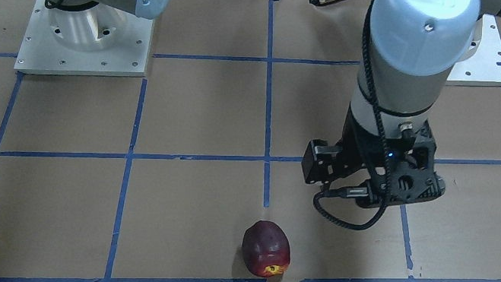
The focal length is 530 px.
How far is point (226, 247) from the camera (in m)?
0.878
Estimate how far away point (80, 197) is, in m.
0.910
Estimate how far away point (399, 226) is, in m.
0.912
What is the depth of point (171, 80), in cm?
105.1
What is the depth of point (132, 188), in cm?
92.8
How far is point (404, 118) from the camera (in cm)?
47.5
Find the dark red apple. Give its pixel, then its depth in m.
(265, 245), 0.805 m
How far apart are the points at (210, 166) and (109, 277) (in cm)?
25.7
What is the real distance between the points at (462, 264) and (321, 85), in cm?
44.6
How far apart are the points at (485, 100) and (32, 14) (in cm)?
95.8
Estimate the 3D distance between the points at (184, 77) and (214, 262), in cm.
40.4
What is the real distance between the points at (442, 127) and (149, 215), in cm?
57.2
